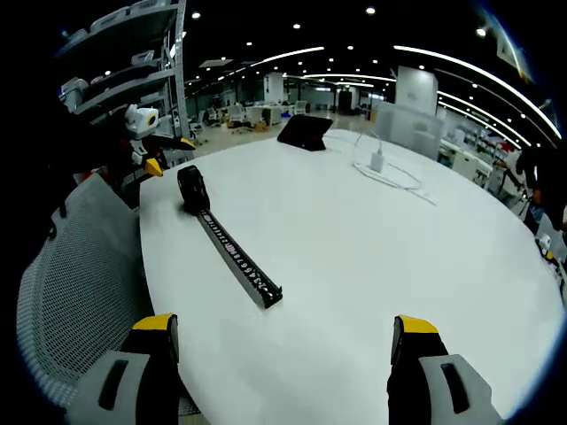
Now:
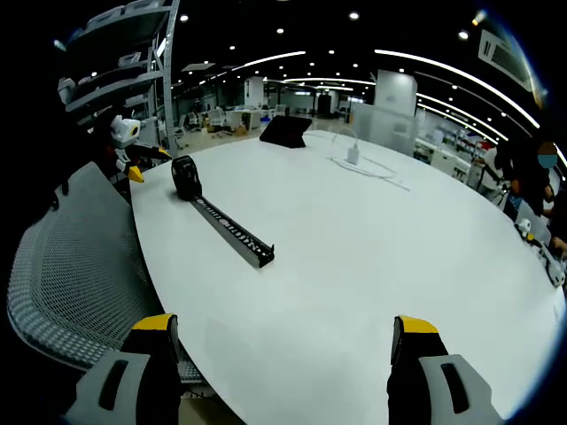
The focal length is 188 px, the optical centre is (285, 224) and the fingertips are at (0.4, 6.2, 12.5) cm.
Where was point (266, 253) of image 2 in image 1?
[273, 294]
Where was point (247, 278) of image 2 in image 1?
[251, 319]
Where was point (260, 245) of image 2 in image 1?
[268, 283]
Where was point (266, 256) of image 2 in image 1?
[273, 296]
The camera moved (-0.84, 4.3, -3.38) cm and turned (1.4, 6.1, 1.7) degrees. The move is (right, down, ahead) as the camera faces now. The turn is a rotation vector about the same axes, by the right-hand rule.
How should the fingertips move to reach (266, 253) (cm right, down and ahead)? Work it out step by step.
Same point in image 1: (273, 294)
Lens distortion: small
With the camera's turn undone = (273, 294) rotated by (-1.4, -6.1, -1.7) degrees = (255, 301)
Disparity in y = 301 - 253 = 48 px
Pixels from centre = 301 - 224 = 77 px
Depth = (focal length * move down - pixels from centre * move ahead) / disparity = (188 * 4.3 - 77 * (-3.38)) / 48 = (808.4 - (-260.26)) / 48 = 1068.66 / 48 = 22.3 cm
Right of the camera = (x - centre x) * depth / focal length = (266 - 285) * 22.3 / 188 = -2.3 cm
Down from the camera = (y - centre y) * depth / focal length = (253 - 224) * 22.3 / 188 = 3.4 cm
From the fingertips = (right, down, depth) - fingertips = (-2.3, 3.4, 22.3) - (0.4, 6.2, 12.5) = (-2.7, -2.8, 9.8) cm
Is that point where the fingertips would close? no
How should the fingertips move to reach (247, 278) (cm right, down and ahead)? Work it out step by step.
Same point in image 1: (251, 319)
Lens distortion: too large to triangulate
Depth ≈ 20.4 cm
Right of the camera ≈ -4.3 cm
Down from the camera ≈ 6.1 cm
From the fingertips = (right, down, depth) - fingertips = (-4.3, 6.1, 20.4) - (0.4, 6.2, 12.5) = (-4.7, -0.1, 7.9) cm
Is that point where the fingertips would close? no
